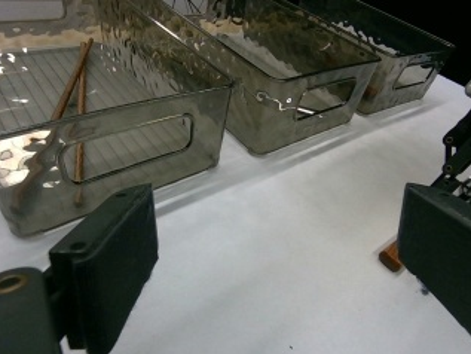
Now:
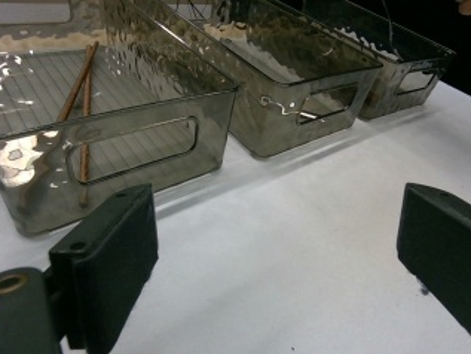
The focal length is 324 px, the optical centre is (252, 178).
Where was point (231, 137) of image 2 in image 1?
[227, 134]
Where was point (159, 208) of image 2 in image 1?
[157, 207]
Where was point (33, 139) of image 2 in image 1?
[25, 138]
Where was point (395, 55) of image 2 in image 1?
[394, 49]
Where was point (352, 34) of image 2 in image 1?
[350, 28]
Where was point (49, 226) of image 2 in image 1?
[43, 227]
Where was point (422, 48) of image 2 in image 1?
[421, 41]
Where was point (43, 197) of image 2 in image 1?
[37, 197]
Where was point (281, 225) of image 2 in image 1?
[279, 222]
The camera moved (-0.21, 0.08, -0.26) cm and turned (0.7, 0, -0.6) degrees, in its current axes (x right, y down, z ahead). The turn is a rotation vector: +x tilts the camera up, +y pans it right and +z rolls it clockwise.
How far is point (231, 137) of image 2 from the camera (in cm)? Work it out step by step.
Match in image 1: (227, 134)
Lens distortion: small
With the camera's turn undone = (227, 134) rotated by (-0.7, 0, 0.6) degrees = (227, 138)
Shift in x = 227 − 231 = -4 px, too small to triangulate
Depth ≈ 31.4 cm
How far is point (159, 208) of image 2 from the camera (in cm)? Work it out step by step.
Match in image 1: (157, 207)
Lens distortion: small
With the camera's turn undone = (157, 207) rotated by (-0.7, 0, 0.6) degrees = (157, 210)
Shift in x = 157 − 159 = -2 px, too small to triangulate
Depth ≈ 23.2 cm
